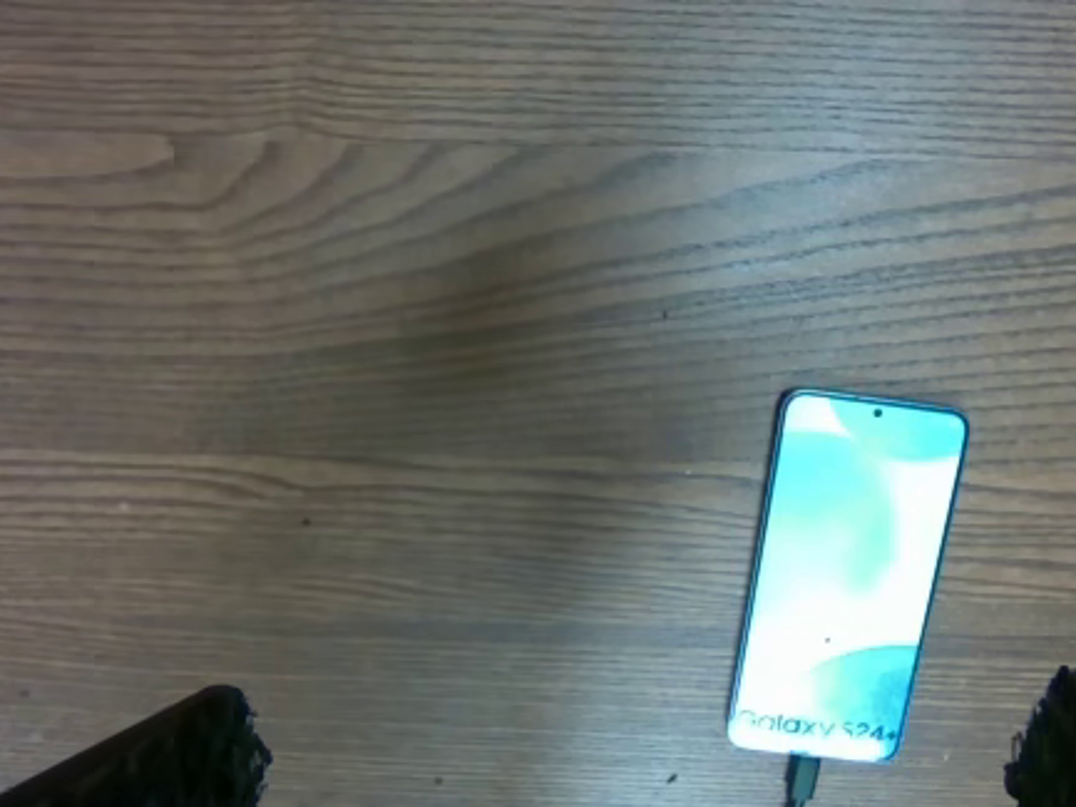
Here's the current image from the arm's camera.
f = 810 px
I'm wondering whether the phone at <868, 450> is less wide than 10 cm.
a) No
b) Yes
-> b
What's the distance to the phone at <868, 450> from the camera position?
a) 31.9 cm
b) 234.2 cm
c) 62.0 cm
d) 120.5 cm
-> a
